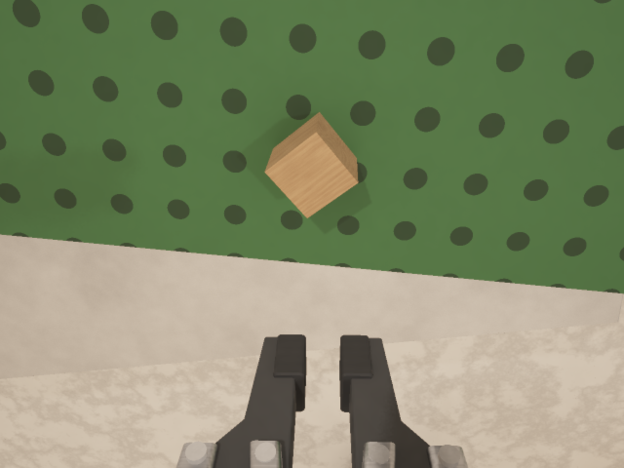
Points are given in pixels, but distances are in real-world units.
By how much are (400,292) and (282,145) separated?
0.551 ft

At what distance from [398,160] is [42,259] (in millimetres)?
315

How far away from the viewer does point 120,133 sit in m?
0.355

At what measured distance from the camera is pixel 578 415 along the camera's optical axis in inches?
55.68

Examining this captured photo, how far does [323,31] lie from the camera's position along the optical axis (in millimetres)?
311

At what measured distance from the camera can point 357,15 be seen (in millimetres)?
305

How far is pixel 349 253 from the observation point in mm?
396

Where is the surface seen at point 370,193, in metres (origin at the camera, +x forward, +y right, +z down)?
(0.367, 0.046, -0.031)

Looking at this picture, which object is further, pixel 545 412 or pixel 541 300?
pixel 545 412

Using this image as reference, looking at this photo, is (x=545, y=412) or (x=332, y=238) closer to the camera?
(x=332, y=238)

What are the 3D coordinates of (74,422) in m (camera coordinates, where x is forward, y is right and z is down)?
(1.566, -0.770, 0.612)

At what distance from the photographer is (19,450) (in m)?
1.661

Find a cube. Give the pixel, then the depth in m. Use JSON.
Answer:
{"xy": [313, 166], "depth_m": 0.312}

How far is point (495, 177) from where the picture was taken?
0.355 meters

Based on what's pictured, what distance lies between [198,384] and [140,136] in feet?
4.014

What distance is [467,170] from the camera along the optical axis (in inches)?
13.89

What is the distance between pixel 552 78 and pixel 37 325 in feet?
1.586
